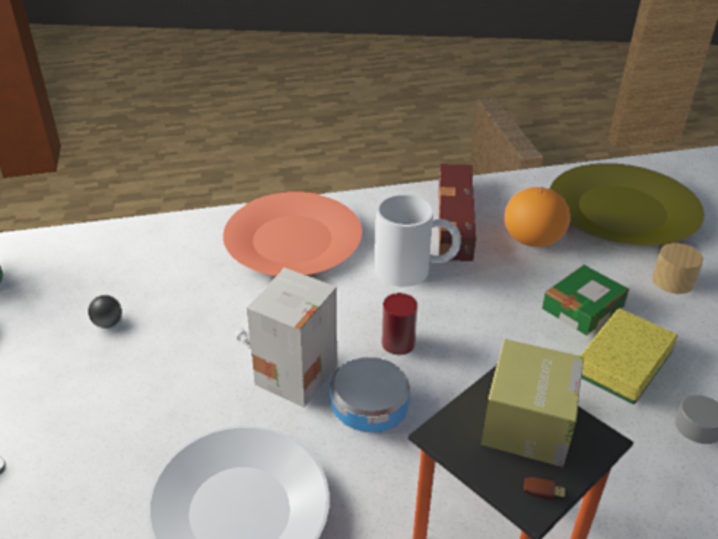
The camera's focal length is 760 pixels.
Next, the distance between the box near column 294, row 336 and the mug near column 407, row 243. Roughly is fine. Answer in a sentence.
Measured point to point, the box near column 294, row 336 and the mug near column 407, row 243 are 24 centimetres apart.

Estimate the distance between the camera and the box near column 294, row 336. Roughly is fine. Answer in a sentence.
Relative to the camera, the box near column 294, row 336 sits at a depth of 78 centimetres.

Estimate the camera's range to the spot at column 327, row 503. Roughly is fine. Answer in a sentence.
The distance from the camera to the spot at column 327, row 503 is 73 centimetres.

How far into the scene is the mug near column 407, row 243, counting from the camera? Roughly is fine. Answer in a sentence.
In this image, the depth of the mug near column 407, row 243 is roughly 96 centimetres.

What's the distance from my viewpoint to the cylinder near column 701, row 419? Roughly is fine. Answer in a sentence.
The depth of the cylinder near column 701, row 419 is 82 centimetres.

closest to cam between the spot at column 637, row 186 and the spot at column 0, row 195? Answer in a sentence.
Looking at the spot at column 637, row 186 and the spot at column 0, row 195, what sits nearer the lens is the spot at column 637, row 186.

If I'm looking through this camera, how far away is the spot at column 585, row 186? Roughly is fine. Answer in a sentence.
The spot at column 585, row 186 has a depth from the camera of 118 centimetres.

